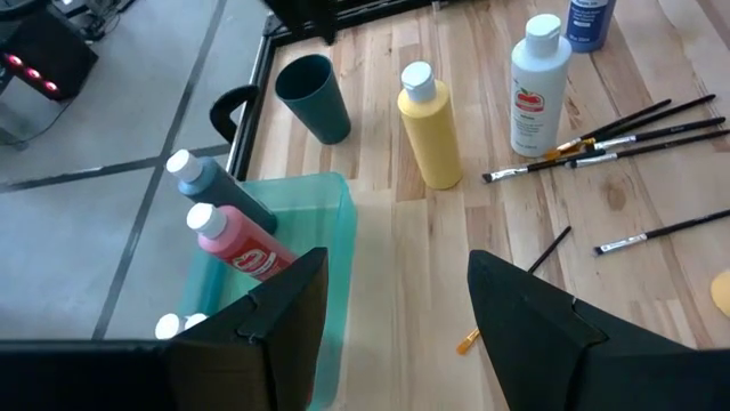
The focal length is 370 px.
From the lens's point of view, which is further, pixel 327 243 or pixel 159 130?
pixel 159 130

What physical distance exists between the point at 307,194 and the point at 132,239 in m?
1.752

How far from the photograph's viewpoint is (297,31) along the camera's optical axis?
13.30 inches

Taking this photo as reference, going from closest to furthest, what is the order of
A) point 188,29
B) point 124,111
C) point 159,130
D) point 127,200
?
point 127,200 < point 159,130 < point 124,111 < point 188,29

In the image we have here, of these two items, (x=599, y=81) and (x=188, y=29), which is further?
(x=188, y=29)

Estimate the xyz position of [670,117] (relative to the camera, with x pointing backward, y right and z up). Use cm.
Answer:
(-40.2, 33.4, 10.1)

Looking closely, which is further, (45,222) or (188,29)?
(188,29)

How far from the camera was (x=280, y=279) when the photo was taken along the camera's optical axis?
0.273ft

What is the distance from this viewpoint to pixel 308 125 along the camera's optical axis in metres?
0.501

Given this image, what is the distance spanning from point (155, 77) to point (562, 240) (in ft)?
9.528

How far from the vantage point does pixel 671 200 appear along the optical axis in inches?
14.29

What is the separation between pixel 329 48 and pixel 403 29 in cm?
13.6

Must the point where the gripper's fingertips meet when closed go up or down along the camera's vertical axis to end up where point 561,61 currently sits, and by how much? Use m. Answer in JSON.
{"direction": "up", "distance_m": 0.147}

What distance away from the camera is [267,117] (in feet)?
2.033

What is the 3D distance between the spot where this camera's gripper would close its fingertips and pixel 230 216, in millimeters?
274

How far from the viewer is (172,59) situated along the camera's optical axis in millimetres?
2590

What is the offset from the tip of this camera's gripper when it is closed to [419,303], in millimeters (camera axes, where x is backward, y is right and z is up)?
(-285, 45, -82)

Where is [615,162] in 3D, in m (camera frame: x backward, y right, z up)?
(-0.398, 0.270, 0.050)

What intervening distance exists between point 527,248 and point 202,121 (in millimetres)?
2128

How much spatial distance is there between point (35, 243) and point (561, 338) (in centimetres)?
278.5

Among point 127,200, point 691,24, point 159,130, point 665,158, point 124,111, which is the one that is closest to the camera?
point 665,158

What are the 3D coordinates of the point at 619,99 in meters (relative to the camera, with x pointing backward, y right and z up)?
(-0.431, 0.298, 0.128)

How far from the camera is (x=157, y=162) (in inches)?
81.46

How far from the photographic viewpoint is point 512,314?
0.260ft

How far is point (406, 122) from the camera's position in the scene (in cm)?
36.3

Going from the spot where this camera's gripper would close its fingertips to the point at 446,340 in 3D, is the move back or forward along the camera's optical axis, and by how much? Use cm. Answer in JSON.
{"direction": "forward", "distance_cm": 25.9}

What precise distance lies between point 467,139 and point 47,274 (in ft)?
7.721
